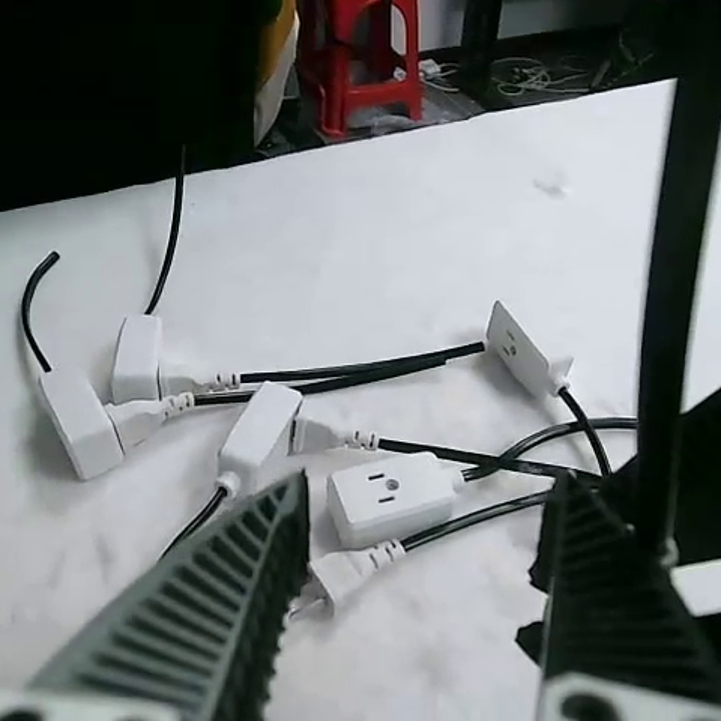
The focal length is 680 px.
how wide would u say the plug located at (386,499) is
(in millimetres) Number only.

33

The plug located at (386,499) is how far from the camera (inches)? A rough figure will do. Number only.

11

